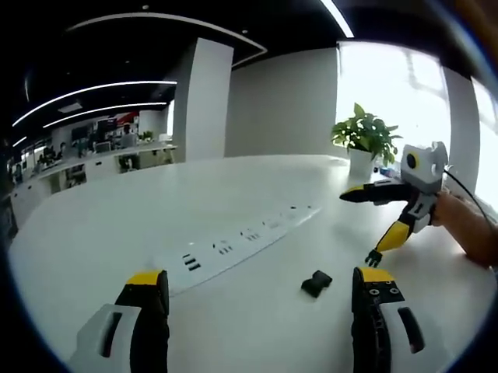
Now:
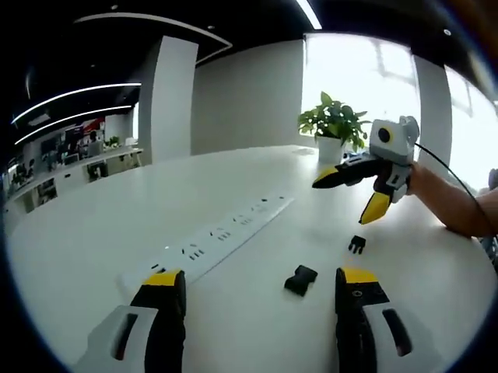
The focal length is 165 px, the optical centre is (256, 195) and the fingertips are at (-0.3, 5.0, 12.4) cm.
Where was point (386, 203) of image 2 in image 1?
[405, 232]
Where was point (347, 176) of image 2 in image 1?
[374, 195]
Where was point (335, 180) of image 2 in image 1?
[363, 196]
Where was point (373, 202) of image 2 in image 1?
[393, 229]
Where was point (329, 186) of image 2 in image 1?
[356, 201]
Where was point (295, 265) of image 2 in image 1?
[313, 270]
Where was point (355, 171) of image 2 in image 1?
[382, 192]
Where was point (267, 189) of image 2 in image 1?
[296, 197]
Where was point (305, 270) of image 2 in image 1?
[321, 275]
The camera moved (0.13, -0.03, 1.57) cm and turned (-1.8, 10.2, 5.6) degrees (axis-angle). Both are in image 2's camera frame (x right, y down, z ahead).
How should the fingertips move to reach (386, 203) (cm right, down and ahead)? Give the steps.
Same point in image 1: (405, 232)
Lens distortion: too large to triangulate
Depth by eye: about 15.1 cm
Right of the camera: about 15.4 cm
Down from the camera: about 0.9 cm
Offset = (right, down, depth) - fingertips = (15.4, 0.9, 15.1) - (-0.3, 5.0, 12.4) = (15.7, -4.1, 2.7) cm
Between the fingers? no
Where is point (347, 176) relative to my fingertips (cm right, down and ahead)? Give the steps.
Same point in image 1: (374, 195)
Lens distortion: too large to triangulate
Depth by eye: about 23.8 cm
Right of the camera: about 14.7 cm
Down from the camera: about -3.2 cm
Offset = (right, down, depth) - fingertips = (14.7, -3.2, 23.8) - (-0.3, 5.0, 12.4) = (15.0, -8.2, 11.4) cm
Between the fingers? no
